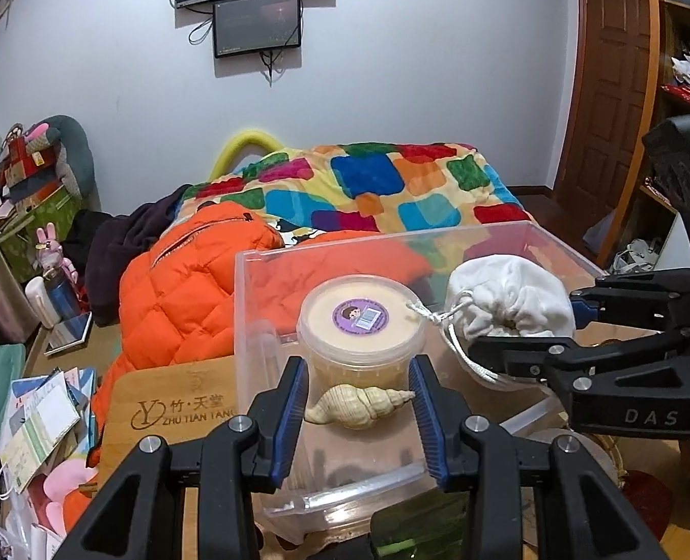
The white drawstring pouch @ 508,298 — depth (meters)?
0.134
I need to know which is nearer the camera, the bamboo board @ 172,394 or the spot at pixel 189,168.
bamboo board @ 172,394
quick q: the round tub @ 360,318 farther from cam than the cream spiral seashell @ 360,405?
yes
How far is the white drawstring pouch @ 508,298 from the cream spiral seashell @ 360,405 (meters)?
0.086
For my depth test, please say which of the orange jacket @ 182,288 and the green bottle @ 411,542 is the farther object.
orange jacket
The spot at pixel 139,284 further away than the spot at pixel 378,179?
no
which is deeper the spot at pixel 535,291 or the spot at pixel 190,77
spot at pixel 190,77
